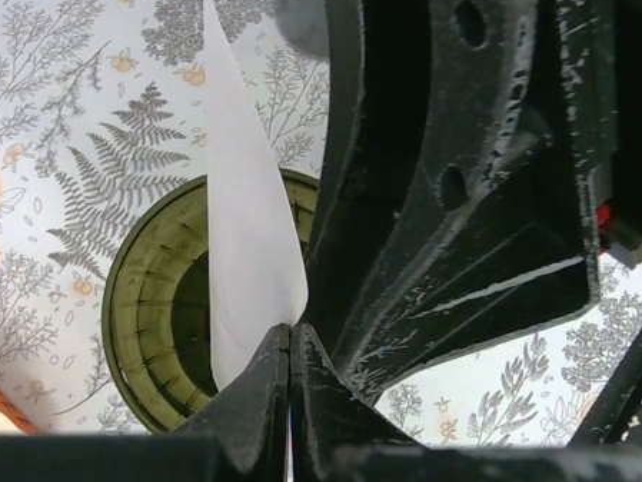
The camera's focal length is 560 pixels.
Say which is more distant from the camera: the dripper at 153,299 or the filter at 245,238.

the dripper

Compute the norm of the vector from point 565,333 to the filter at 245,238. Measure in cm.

32.2 cm

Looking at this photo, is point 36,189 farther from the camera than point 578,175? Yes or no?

yes

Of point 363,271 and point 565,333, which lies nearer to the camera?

point 363,271

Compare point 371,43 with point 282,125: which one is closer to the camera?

point 371,43

